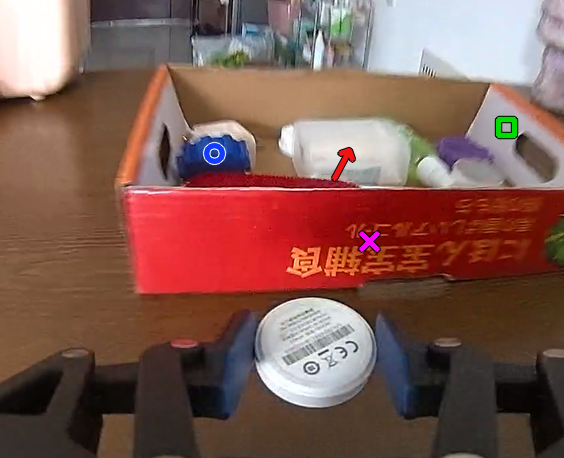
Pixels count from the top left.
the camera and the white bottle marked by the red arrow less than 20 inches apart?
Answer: yep
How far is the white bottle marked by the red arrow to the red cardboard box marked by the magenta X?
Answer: 4.9 inches
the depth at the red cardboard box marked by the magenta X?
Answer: 10.8 inches
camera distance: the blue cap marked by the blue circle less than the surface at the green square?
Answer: yep
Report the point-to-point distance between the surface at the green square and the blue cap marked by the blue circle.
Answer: 10.9 inches
